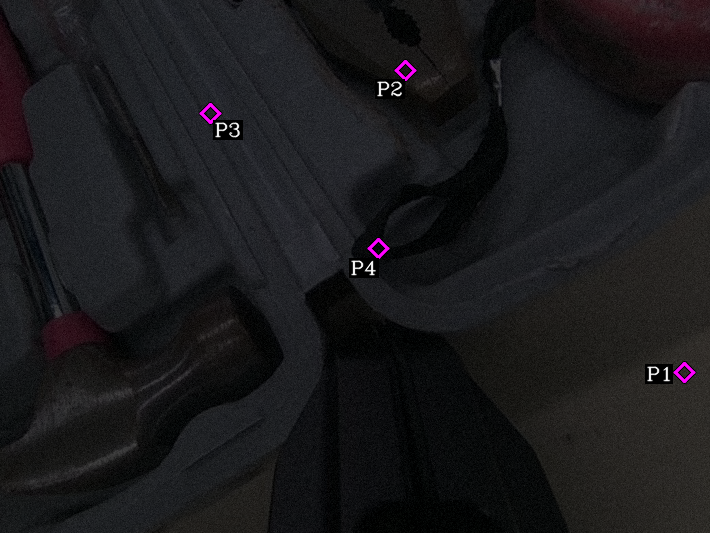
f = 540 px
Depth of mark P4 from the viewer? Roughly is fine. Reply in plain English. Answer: The z-distance from the camera to mark P4 is 85 mm.
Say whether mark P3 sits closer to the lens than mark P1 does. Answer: no
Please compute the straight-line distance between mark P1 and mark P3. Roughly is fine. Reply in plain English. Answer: In the real scene, mark P1 and mark P3 are separated by 94 mm, point to point.
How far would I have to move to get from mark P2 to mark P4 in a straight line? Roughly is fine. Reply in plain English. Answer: Mark P4 lies at a distance from mark P2 of about 34 mm.
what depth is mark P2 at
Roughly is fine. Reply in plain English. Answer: In this image, the depth of mark P2 is roughly 96 mm.
